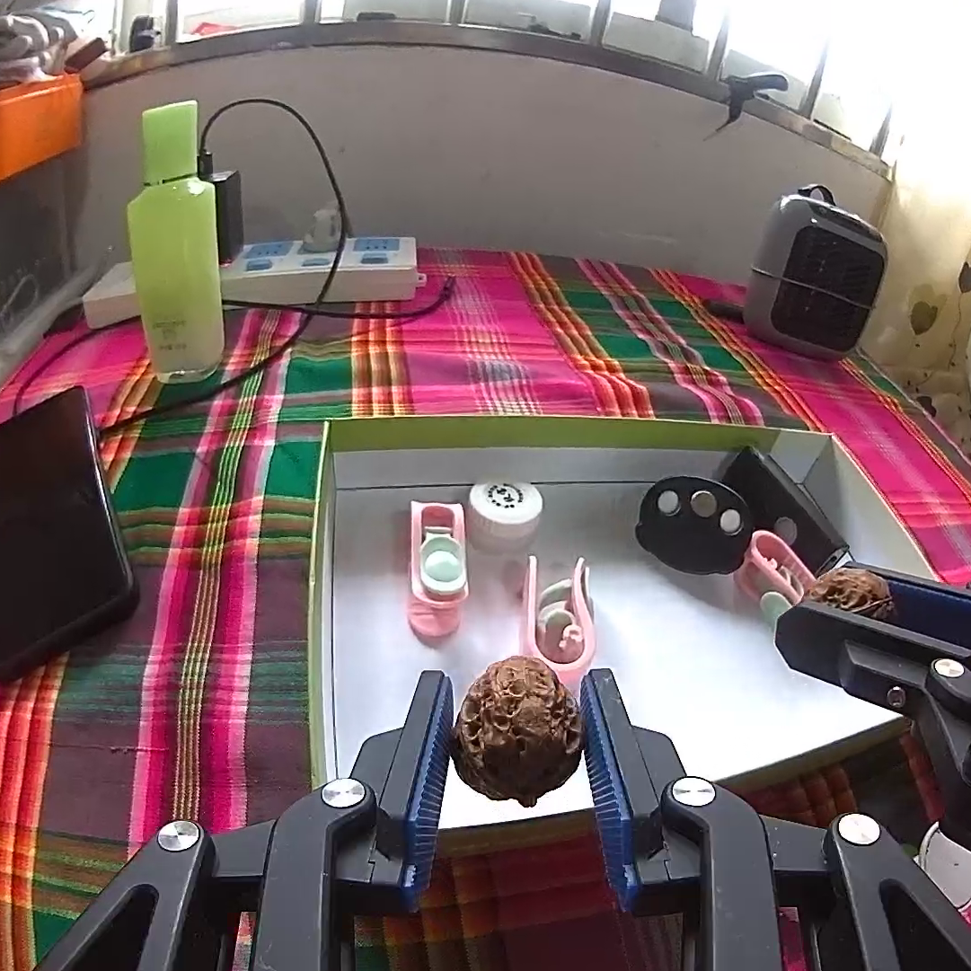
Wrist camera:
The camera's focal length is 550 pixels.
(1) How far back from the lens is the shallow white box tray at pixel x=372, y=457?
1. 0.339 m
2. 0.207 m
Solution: 2
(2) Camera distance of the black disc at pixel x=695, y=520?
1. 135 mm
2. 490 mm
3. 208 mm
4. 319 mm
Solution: 3
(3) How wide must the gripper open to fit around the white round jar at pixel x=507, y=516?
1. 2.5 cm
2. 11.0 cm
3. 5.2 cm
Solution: 1
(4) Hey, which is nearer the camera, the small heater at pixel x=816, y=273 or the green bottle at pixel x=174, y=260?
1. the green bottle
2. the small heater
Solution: 1
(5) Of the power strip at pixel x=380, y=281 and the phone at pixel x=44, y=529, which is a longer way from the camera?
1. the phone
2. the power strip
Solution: 2
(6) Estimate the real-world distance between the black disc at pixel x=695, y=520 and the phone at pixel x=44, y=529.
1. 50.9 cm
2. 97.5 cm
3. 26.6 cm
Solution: 3
